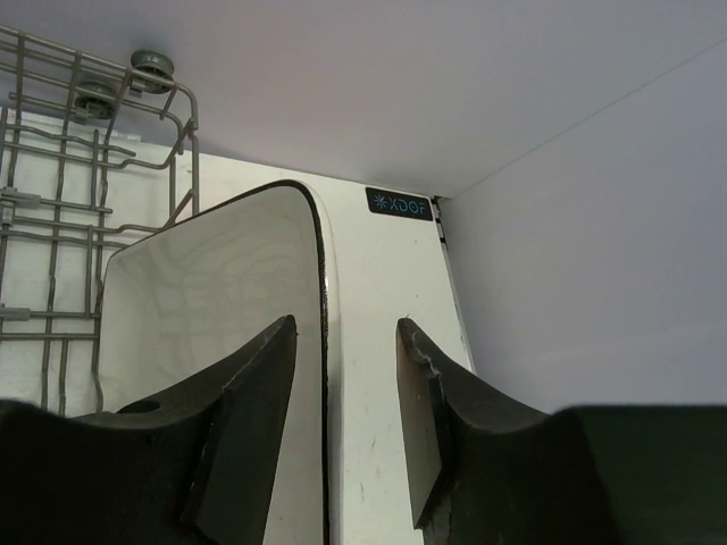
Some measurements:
A straight line from the white rectangular plate at (x=205, y=318) to point (x=568, y=30) would be 14.3 inches long.
From where the picture was taken, the white rectangular plate at (x=205, y=318) is about 7.9 inches away.
The estimated depth of point (x=66, y=317) from the camera is 12.2 inches.
By my estimate, point (x=549, y=17) is 13.5 inches from the camera.
